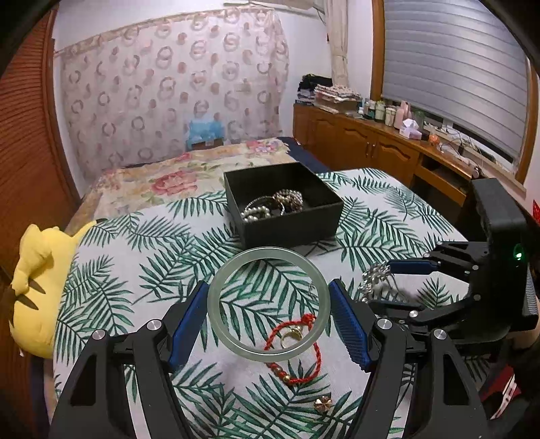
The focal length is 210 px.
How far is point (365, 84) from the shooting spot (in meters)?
1.48

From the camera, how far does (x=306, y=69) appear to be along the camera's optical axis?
5.726 feet

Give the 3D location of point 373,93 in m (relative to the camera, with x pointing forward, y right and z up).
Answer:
(1.446, 0.959, 1.266)

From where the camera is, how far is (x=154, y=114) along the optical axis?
150.4cm

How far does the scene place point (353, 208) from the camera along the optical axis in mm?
333

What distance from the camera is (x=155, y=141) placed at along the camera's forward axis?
65.62 inches

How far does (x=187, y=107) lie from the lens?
5.323ft

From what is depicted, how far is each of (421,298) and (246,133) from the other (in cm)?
213.5

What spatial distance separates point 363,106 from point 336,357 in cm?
201.0

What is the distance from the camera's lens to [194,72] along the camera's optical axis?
1423mm

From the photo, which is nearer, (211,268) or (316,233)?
(211,268)

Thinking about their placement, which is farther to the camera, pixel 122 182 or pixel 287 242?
pixel 122 182

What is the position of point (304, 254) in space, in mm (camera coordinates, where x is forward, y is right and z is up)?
(256, 43, -30)

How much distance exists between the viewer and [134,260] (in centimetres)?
23.8

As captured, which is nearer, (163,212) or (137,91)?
(163,212)

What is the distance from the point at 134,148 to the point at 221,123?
914mm

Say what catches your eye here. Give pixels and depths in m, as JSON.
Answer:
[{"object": "leaf-print cloth", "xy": [135, 257], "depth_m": 0.243}]

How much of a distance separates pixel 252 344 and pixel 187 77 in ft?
6.92
